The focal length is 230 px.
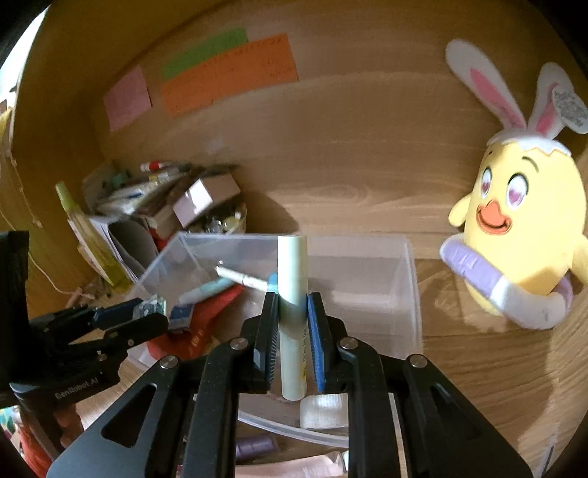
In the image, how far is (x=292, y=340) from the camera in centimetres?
11.6

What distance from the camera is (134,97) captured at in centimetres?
26.0

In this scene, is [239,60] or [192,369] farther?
[239,60]

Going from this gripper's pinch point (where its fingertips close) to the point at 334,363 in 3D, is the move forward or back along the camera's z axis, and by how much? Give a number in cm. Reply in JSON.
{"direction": "back", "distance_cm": 5.8}

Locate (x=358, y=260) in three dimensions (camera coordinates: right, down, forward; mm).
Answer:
(64, 15, 207)

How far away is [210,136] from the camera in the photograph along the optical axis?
0.286m

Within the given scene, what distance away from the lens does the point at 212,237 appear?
24.2cm

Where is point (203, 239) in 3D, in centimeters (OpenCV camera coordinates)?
(-9.9, -0.6, 25.0)

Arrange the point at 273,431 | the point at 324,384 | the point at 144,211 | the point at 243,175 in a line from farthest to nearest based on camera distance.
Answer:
the point at 243,175 > the point at 144,211 > the point at 273,431 > the point at 324,384

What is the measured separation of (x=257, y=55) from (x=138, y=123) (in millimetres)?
251

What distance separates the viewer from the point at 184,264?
26.5cm

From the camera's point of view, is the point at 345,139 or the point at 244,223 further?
the point at 244,223

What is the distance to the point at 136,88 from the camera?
0.812ft

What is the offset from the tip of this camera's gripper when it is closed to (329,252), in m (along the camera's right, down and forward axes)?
(0.036, -0.029, 0.080)

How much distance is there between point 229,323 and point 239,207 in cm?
15.6

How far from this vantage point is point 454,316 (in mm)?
180

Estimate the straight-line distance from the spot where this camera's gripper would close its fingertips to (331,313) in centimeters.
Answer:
11.1

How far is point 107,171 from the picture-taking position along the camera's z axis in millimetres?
352

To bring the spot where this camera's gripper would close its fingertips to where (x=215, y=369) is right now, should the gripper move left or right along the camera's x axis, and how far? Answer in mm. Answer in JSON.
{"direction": "left", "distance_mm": 25}

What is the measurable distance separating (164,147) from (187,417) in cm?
38.5

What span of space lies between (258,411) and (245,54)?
14.71 inches

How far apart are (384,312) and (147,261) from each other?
32.3 cm

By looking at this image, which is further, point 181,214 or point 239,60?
point 181,214

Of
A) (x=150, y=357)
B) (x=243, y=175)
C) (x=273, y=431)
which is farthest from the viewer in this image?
(x=243, y=175)

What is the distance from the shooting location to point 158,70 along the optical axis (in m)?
0.223

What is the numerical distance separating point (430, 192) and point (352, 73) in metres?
0.172

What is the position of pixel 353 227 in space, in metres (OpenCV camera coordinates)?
(0.091, -0.024, 0.314)
